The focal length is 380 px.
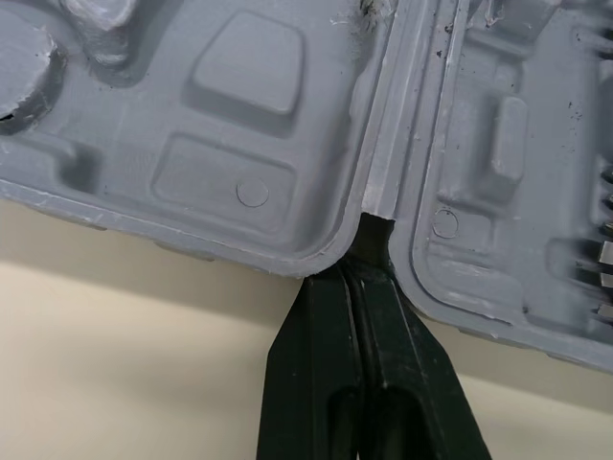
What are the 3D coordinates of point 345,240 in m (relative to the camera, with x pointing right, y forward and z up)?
(0.007, 0.076, -0.002)

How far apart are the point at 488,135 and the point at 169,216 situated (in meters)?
0.093

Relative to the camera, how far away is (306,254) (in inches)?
3.03

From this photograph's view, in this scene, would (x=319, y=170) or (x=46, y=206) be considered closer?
(x=46, y=206)

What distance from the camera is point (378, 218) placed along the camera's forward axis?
3.34 inches

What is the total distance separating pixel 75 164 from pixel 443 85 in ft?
0.302

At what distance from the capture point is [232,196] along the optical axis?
0.093 metres

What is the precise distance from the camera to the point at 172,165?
9.4cm

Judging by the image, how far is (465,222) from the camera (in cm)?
10.5

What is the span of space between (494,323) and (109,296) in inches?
3.73

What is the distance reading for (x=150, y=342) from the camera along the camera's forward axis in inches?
3.83

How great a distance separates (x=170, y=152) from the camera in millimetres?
95

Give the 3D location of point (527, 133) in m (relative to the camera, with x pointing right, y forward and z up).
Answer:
(0.068, 0.116, 0.030)

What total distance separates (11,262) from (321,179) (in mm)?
82

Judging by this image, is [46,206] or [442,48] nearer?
[46,206]

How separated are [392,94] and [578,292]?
8.0 centimetres

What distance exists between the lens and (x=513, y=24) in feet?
0.407

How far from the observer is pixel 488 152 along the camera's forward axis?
0.108 m

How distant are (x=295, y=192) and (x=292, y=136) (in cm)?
1.7

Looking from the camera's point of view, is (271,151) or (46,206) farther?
(271,151)

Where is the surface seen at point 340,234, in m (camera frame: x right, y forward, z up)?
(0.006, 0.076, -0.001)
